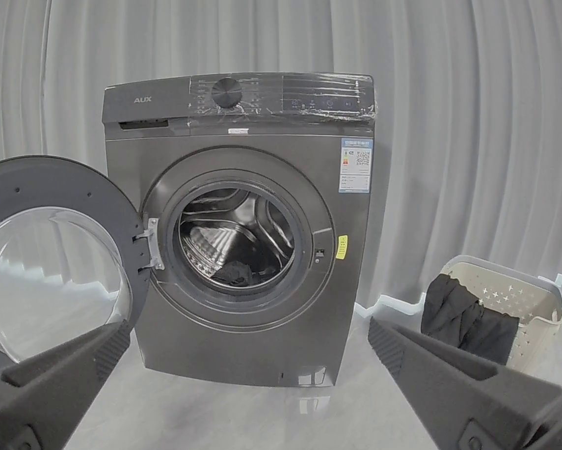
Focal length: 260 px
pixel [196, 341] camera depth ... 649 millimetres
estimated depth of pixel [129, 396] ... 603 millimetres
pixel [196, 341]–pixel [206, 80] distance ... 652 millimetres
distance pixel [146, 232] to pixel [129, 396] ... 527 millimetres
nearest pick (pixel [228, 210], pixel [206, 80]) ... pixel [206, 80]
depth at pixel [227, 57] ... 805 millimetres
